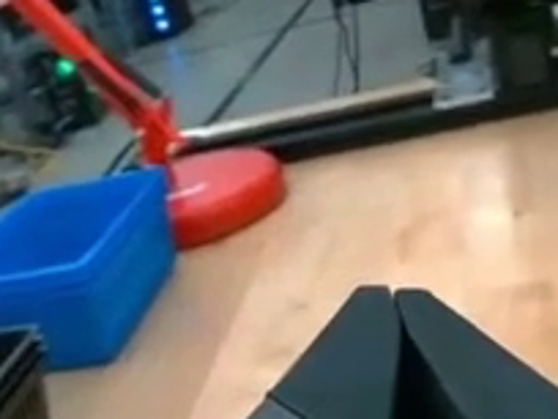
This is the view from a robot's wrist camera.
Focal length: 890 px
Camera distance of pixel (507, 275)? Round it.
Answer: 0.50 m.
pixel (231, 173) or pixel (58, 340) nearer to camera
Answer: Pixel (58, 340).
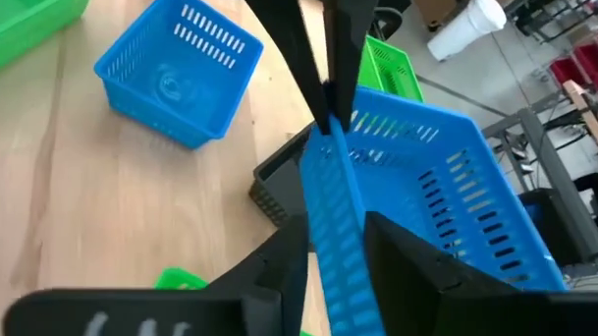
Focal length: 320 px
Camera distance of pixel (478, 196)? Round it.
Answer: 0.18 m.
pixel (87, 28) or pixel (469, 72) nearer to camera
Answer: Pixel (87, 28).
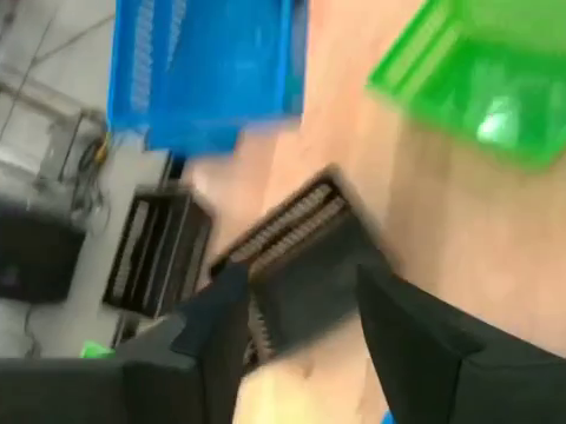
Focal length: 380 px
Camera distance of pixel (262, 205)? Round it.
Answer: 0.42 m.
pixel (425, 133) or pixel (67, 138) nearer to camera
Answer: Pixel (425, 133).
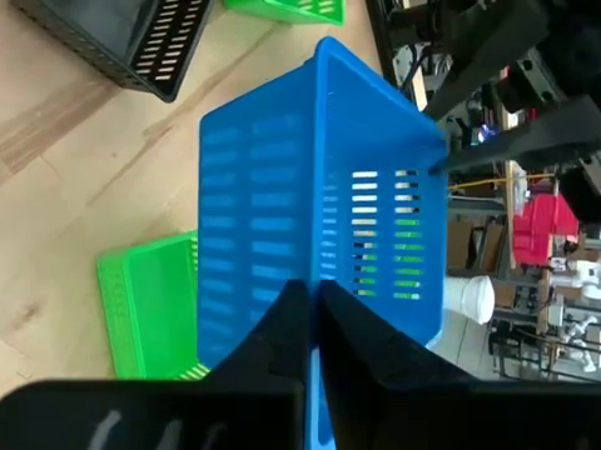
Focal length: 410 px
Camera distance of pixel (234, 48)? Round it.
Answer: 0.40 m.
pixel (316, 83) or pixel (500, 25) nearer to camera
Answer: Pixel (316, 83).
